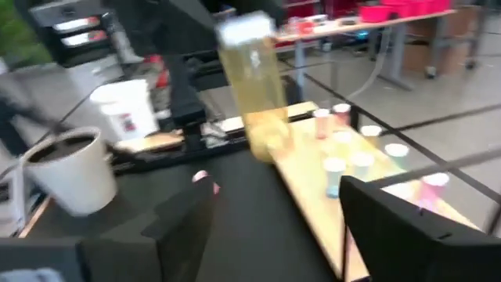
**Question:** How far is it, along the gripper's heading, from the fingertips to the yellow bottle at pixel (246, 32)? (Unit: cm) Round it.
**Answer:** 2

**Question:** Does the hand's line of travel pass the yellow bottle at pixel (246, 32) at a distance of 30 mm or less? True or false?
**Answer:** False.

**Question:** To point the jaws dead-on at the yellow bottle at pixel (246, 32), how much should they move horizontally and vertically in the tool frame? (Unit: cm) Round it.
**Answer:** left 1, up 6

